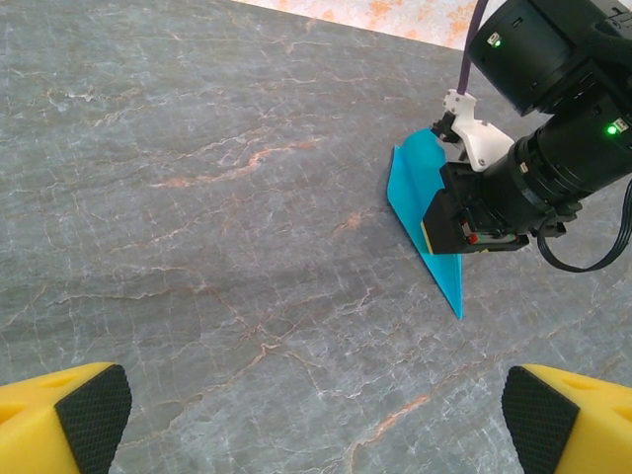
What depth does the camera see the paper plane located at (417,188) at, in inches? 15.2 in
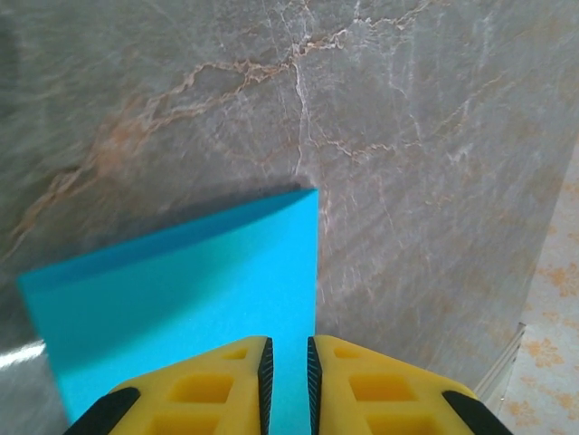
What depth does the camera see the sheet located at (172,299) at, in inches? 4.1 in
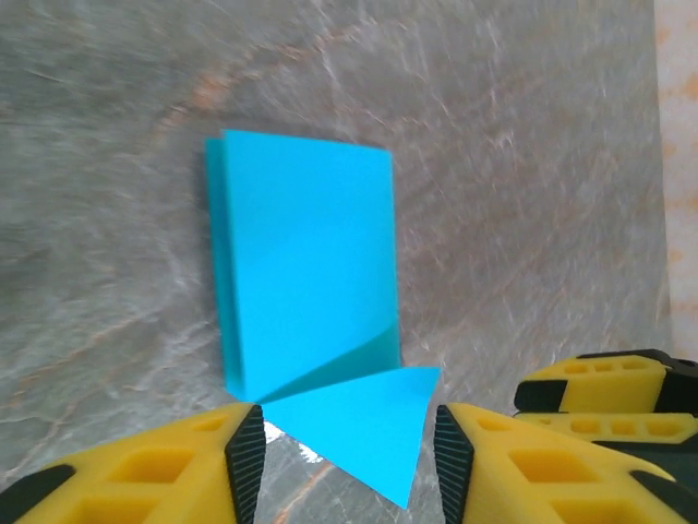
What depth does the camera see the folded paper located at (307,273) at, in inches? 7.0 in
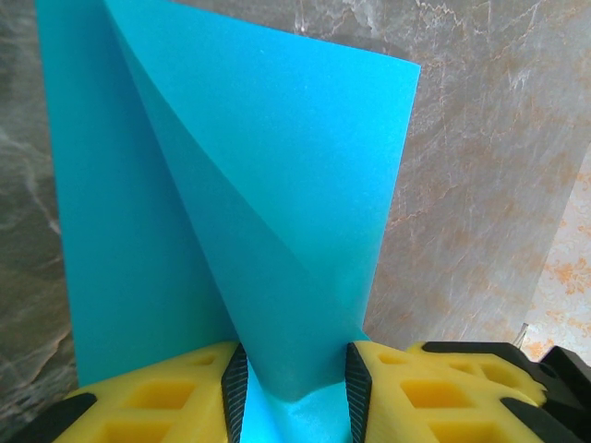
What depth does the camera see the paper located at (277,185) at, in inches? 3.2 in
